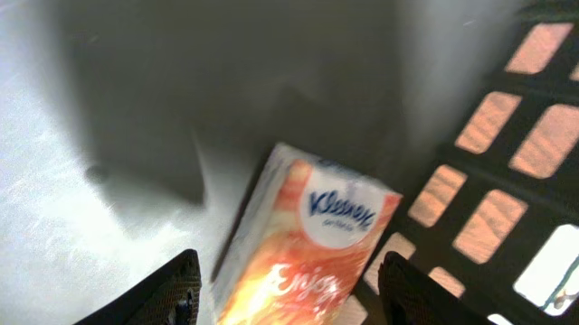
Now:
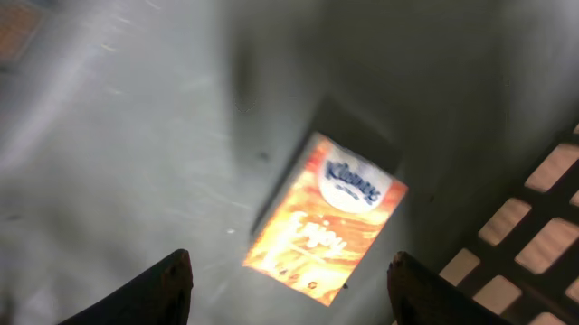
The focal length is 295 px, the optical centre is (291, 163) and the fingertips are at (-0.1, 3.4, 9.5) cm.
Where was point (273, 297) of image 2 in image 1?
out of view
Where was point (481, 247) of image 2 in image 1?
[414, 230]
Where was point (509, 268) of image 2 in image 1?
[448, 256]
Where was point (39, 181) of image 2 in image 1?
out of view
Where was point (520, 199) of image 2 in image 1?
[453, 167]
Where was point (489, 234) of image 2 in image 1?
[421, 214]
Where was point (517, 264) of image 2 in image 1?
[455, 251]
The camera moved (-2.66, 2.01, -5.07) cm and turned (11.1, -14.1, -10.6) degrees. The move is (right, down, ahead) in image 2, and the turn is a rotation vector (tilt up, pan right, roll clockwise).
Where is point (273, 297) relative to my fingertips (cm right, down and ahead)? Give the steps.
Same point in image 1: out of view, so can't triangulate
Estimated depth ≈ 18.0 cm
Right of the camera = (x - centre x) × depth / focal length = (273 - 291) × 18.0 / 295 = -1.1 cm
Down from the camera = (y - centre y) × depth / focal length = (297 - 163) × 18.0 / 295 = 8.2 cm
Offset = (right, down, depth) - fingertips = (-1.1, 8.2, 18.0) - (-0.1, 3.4, 9.5) = (-1.0, 4.8, 8.5) cm
Between the fingers? no
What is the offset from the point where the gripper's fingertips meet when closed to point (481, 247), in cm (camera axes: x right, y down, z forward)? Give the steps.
Same point in image 1: (414, 230)
Lens distortion: small
Corrected for the turn = (414, 230) rotated by (-11.1, 14.1, 10.6) degrees = (501, 345)
Shift in y = 345 - 247 = 98 px
Pixels from centre = 345 - 163 = 182 px
Depth = (focal length × move down - pixels from centre × move ahead) / shift = (295 × 2.01 - 182 × (-5.07)) / 98 = (592.95 - (-922.74)) / 98 = 1515.69 / 98 = 15.5 cm
Right of the camera = (x - centre x) × depth / focal length = (481 - 291) × 15.5 / 295 = 10.0 cm
Down from the camera = (y - centre y) × depth / focal length = (247 - 163) × 15.5 / 295 = 4.4 cm
Offset = (right, down, depth) - fingertips = (10.0, 4.4, 15.5) - (-0.1, 3.4, 9.5) = (10.1, 1.0, 6.0) cm
Between the fingers? no
